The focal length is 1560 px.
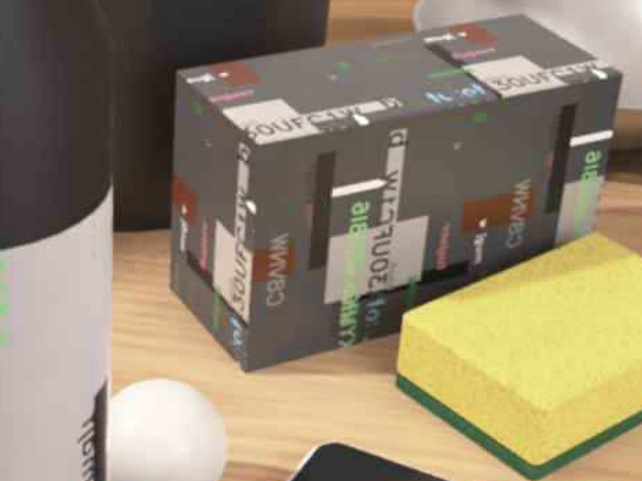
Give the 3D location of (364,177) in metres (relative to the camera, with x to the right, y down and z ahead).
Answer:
(0.016, -0.022, 0.557)

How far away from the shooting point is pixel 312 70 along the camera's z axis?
1.901ft

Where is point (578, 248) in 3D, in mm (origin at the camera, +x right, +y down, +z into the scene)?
(99, 3, 607)

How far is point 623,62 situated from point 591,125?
0.24 meters

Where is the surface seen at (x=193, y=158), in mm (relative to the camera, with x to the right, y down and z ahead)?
(-47, -30, 574)

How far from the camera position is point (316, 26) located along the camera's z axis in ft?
2.22

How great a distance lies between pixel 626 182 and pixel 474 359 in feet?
0.74

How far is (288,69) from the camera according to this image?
579 mm

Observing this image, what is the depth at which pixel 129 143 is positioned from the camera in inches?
24.95

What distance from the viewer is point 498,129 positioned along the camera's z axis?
58.0 cm

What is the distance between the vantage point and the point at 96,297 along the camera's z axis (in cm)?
37.9

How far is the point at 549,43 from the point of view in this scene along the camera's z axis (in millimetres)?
619

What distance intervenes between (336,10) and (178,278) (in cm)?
32.6

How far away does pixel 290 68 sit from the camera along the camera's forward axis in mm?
580

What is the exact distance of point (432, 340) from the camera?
21.58 inches
